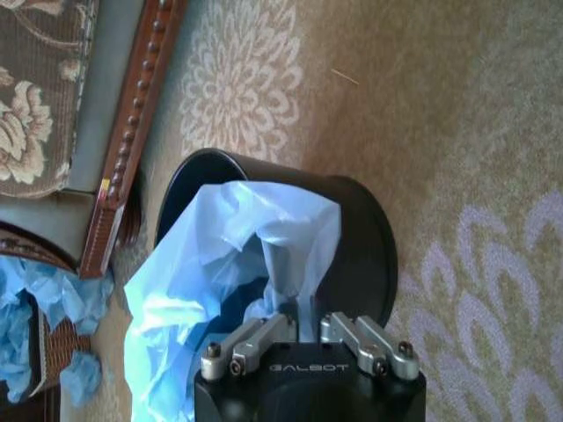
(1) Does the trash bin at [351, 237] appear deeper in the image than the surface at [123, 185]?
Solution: No
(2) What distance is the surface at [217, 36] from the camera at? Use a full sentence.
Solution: From the viewpoint of this photo, the surface at [217, 36] is 71.7 centimeters away.
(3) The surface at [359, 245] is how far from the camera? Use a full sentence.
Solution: As far as I can tell, the surface at [359, 245] is 36.9 centimeters from the camera.
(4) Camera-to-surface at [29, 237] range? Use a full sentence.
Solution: The range from the camera to the surface at [29, 237] is 76.8 centimeters.
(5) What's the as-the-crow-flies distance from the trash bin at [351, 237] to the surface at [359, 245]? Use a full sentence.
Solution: The estimated distance from the surface at [359, 245] to the trash bin at [351, 237] is 1.9 centimeters.
